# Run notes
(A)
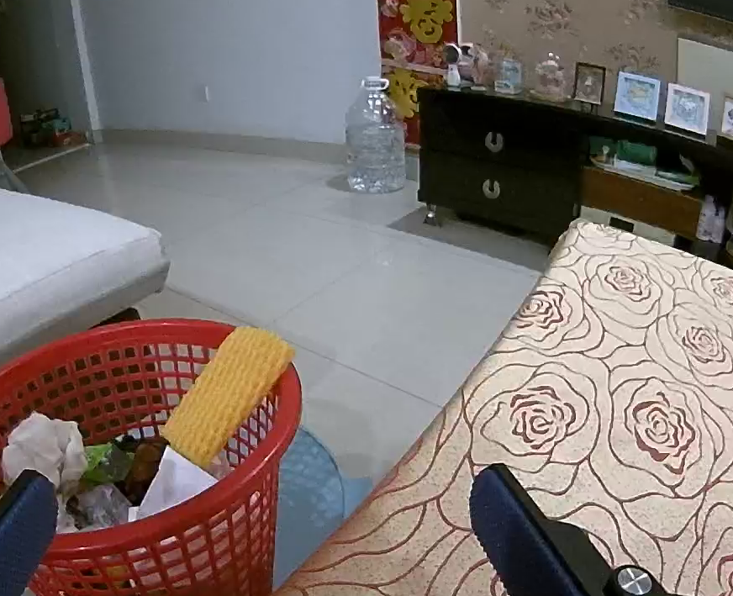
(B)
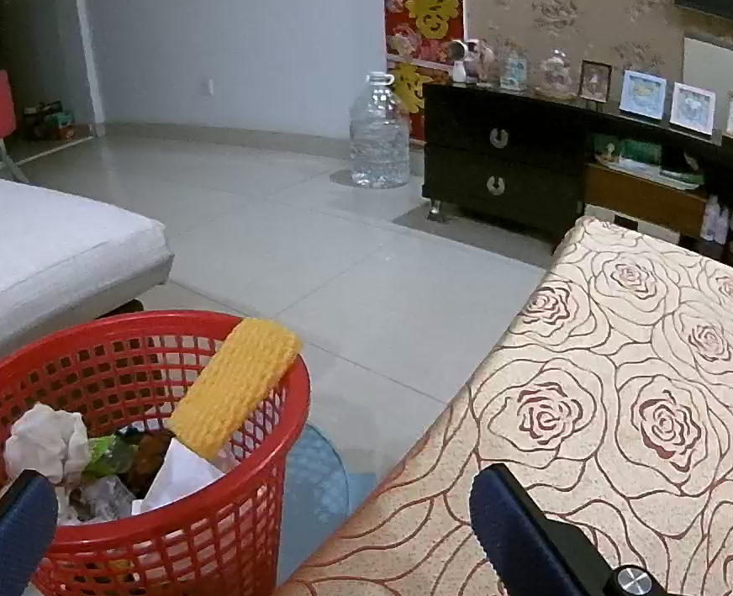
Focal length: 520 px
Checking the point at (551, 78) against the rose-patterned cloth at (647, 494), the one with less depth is the rose-patterned cloth at (647, 494).
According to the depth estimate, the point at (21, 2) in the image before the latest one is 3.1 meters from the camera.
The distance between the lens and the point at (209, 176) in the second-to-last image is 2.2 meters.
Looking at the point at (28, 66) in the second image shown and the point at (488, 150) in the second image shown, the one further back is the point at (28, 66) in the second image shown.
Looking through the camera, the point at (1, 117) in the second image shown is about 1.9 meters away.
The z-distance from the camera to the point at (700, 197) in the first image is 1.2 meters.
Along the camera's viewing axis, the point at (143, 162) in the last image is 2.5 meters out.
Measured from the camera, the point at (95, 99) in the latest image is 3.2 meters away.
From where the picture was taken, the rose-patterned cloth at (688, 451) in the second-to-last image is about 0.3 meters away.
